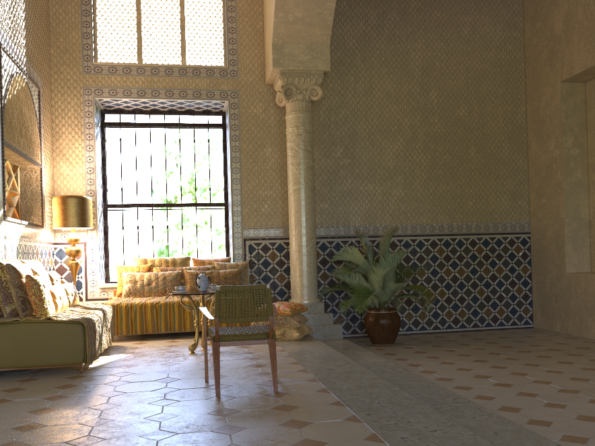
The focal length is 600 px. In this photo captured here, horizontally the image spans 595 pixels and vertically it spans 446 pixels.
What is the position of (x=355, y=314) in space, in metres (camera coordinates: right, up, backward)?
(1.32, -2.08, -13.43)

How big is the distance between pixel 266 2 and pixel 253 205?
4.34 metres

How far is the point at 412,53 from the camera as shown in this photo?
14.1 metres

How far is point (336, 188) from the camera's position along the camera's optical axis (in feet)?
44.4

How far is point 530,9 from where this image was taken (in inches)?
565

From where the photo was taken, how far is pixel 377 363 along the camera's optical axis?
9138 millimetres

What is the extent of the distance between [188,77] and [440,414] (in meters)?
9.78

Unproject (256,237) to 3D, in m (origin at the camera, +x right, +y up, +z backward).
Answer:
(-0.91, -0.33, -13.13)

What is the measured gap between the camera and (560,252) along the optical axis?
1321 centimetres

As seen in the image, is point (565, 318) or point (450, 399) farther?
point (565, 318)

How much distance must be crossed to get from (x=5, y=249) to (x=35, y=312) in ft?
4.89

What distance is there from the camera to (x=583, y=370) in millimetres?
9019

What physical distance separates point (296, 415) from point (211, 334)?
5.66ft

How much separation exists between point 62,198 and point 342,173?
5.95 metres

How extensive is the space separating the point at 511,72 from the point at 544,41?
101 cm

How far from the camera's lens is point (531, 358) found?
10.2 metres

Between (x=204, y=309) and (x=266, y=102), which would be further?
(x=266, y=102)

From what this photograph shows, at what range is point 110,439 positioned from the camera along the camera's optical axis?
16.2 feet

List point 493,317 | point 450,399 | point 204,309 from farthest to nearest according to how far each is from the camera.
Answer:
1. point 493,317
2. point 204,309
3. point 450,399

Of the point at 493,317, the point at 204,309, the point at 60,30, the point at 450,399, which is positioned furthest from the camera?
the point at 493,317

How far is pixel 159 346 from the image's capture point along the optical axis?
10421 mm

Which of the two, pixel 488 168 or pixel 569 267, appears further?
pixel 488 168

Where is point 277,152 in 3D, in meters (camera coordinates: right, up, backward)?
(-0.44, 1.56, -13.34)
